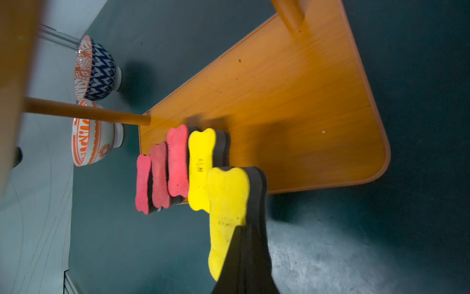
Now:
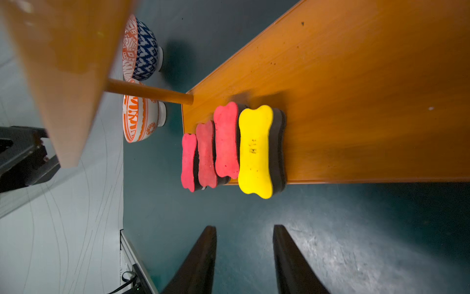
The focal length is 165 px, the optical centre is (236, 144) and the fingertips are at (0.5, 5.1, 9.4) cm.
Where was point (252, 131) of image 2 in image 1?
[199, 152]
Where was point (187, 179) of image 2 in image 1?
[141, 201]
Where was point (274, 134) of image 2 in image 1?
[218, 153]
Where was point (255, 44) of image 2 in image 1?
[204, 74]
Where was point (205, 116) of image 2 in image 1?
[161, 137]
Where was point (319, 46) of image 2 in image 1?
[252, 79]
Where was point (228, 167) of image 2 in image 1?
[180, 186]
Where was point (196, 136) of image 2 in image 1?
[150, 157]
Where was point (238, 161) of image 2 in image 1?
[188, 179]
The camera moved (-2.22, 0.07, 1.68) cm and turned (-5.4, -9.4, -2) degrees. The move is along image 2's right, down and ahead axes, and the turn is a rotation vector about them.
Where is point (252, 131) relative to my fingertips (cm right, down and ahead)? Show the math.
Match in image 1: (199, 152)
Lens distortion: small
Corrected for the turn = (199, 152) rotated by (5.4, 9.4, 2) degrees = (227, 136)
Shift in x = 227 - 252 = -25 px
Pixels from centre = 227 - 236 = -9 px
Depth = (focal length * move right - pixels from centre * move ahead) / shift = (165 * (-2.22) - (-9) * 1.68) / (-25) = (-366.3 - (-15.12)) / (-25) = -351.18 / (-25) = 14.0 cm
Right of the camera = (x - centre x) * depth / focal length = (252 - 236) * 14.0 / 165 = 1.4 cm
Down from the camera = (y - centre y) * depth / focal length = (131 - 144) * 14.0 / 165 = -1.1 cm
From the fingertips = (right, down, depth) - fingertips = (1.4, -1.1, 14.0) - (0.5, 5.1, 9.4) = (0.9, -6.2, 4.6) cm
Would the fingertips close on that exact spot? no
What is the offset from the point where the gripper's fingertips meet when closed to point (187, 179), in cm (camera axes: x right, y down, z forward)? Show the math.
Match in image 1: (141, 201)
Lens distortion: small
Corrected for the turn = (141, 201) rotated by (5.4, 9.4, 2) degrees = (175, 178)
Shift in x = 175 - 187 = -12 px
Pixels from centre = 175 - 236 = -61 px
Depth = (focal length * move right - pixels from centre * move ahead) / shift = (165 * (-2.22) - (-61) * 1.68) / (-12) = (-366.3 - (-102.48)) / (-12) = -263.82 / (-12) = 22.0 cm
Right of the camera: about -6.6 cm
Down from the camera: about 4.4 cm
From the fingertips = (right, down, depth) - fingertips = (-6.6, 4.4, 22.0) - (0.5, 5.1, 9.4) = (-7.1, -0.7, 12.6) cm
Would the fingertips close on that exact spot? no
